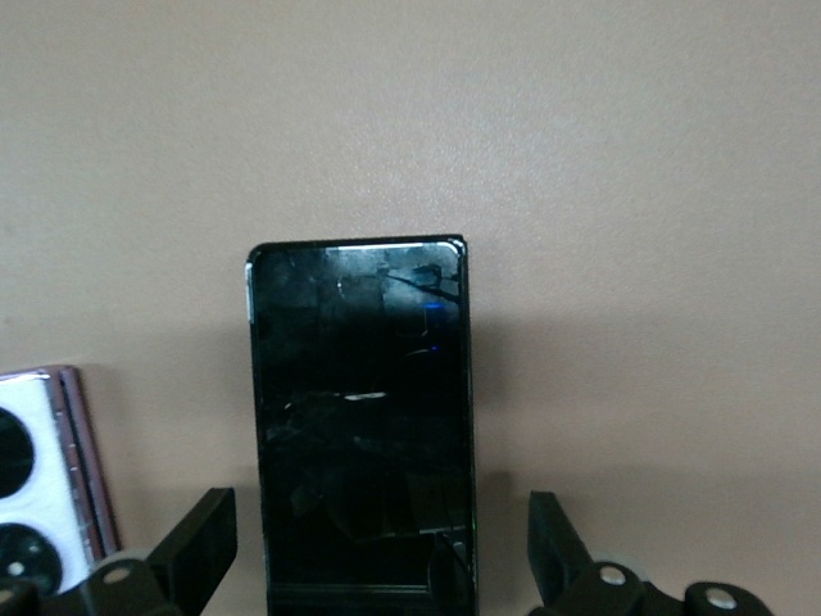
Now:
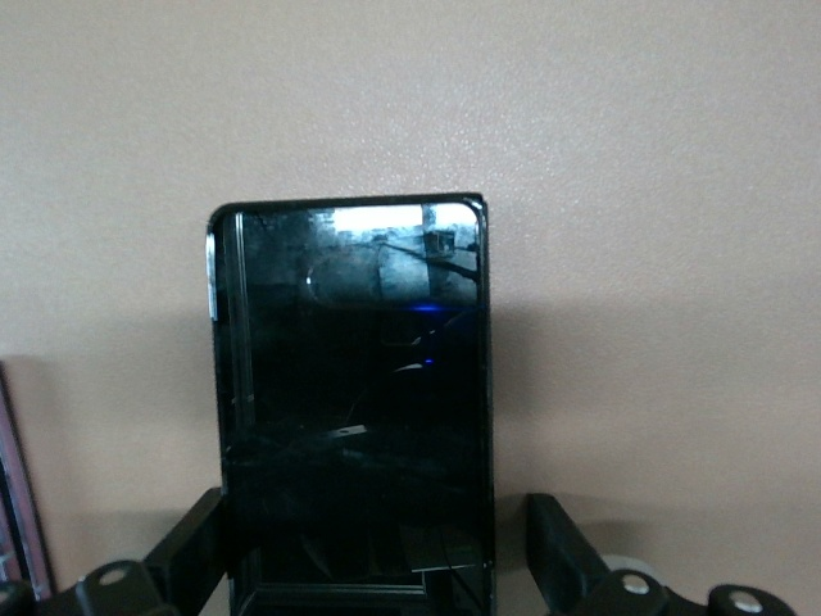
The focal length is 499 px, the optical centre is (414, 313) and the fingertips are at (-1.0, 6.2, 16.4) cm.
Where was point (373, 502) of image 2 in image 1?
[380, 476]
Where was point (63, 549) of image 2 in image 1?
[126, 519]
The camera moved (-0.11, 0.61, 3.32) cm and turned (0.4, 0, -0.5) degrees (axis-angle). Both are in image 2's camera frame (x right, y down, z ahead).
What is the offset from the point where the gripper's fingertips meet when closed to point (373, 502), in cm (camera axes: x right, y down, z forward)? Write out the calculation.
Match in image 1: (380, 476)
Lens distortion: small
Without the rotation = (380, 476) rotated by (-0.4, 0, 0.5) degrees = (378, 480)
Parallax in y = 480 - 502 = -22 px
Pixels from centre = 480 - 313 = 167 px
Depth = (focal length * move down - pixels from centre * move ahead) / parallax = (499 * 0.61 - 167 * 3.32) / (-22) = (304.39 - 554.44) / (-22) = -250.05 / (-22) = 11.4 cm
Right of the camera = (x - centre x) * depth / focal length = (373 - 414) * 11.4 / 499 = -0.9 cm
Down from the camera = (y - centre y) * depth / focal length = (502 - 313) * 11.4 / 499 = 4.3 cm
Offset = (right, down, depth) - fingertips = (-0.9, 4.3, 11.4) - (-1.0, 6.2, 16.4) = (0.1, -1.9, -5.0) cm
Between the fingers? no
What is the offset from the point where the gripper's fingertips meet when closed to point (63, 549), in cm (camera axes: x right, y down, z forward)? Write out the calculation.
Match in image 1: (126, 519)
Lens distortion: small
Without the rotation = (126, 519) rotated by (-0.4, 0, 0.5) degrees = (123, 521)
Parallax in x = 123 - 63 = 60 px
Pixels from centre = 123 - 414 = -291 px
Depth = (focal length * move right - pixels from centre * move ahead) / parallax = (499 * (-0.11) - (-291) * 3.32) / 60 = (-54.89 - (-966.12)) / 60 = 911.23 / 60 = 15.2 cm
Right of the camera ~ -10.8 cm
Down from the camera ~ 7.3 cm
Offset = (right, down, depth) - fingertips = (-10.8, 7.3, 15.2) - (-1.0, 6.2, 16.4) = (-9.8, 1.1, -1.2) cm
Between the fingers? no
